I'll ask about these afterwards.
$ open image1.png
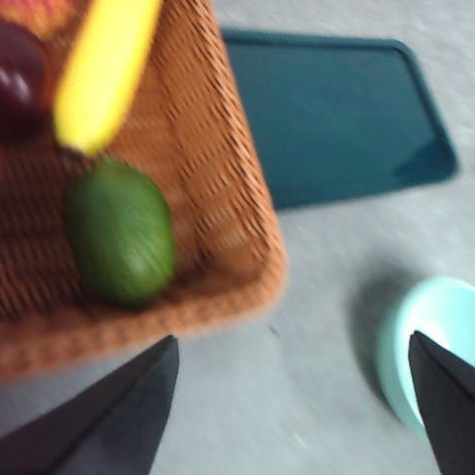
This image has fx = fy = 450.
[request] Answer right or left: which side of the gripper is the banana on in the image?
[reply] left
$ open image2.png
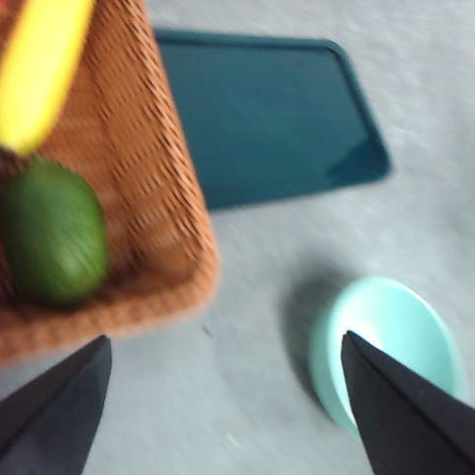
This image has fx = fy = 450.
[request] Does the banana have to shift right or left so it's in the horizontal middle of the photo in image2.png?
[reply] right
